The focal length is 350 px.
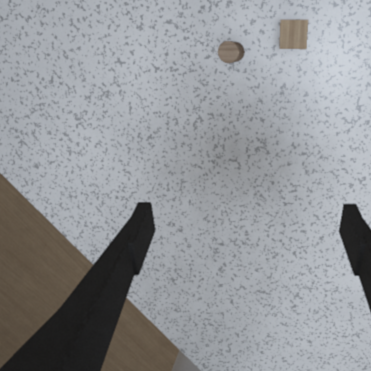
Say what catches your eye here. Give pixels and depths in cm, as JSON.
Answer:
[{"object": "block", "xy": [293, 34], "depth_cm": 30.4}, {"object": "cylinder", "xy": [231, 51], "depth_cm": 31.2}]

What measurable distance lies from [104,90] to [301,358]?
43.7 cm

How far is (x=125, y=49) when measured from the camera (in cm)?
38.6

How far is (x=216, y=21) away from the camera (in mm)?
346

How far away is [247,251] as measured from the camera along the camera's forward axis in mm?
436

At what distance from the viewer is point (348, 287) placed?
0.413 metres

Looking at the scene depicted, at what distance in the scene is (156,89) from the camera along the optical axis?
39.2 centimetres

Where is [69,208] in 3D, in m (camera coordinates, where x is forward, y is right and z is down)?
(0.487, -0.142, 0.029)

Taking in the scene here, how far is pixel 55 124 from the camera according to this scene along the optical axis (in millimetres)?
446

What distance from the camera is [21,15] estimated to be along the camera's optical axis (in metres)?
0.407

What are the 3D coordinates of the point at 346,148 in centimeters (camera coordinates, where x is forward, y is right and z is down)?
(35.1, 17.7, -4.0)

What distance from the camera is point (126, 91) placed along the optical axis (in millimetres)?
404
